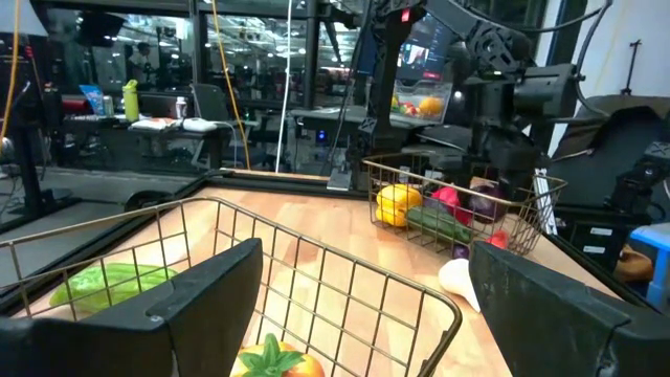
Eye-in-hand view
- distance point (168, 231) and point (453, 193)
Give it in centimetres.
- approx 50.8 centimetres
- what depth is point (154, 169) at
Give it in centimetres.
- I'd estimate 325.0 centimetres.
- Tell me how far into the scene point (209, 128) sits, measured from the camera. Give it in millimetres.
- Roughly 2015 millimetres.
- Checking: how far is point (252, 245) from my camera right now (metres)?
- About 0.097 metres.
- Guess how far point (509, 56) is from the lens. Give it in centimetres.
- About 47.4 centimetres from the camera.
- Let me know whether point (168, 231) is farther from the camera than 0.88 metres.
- nope
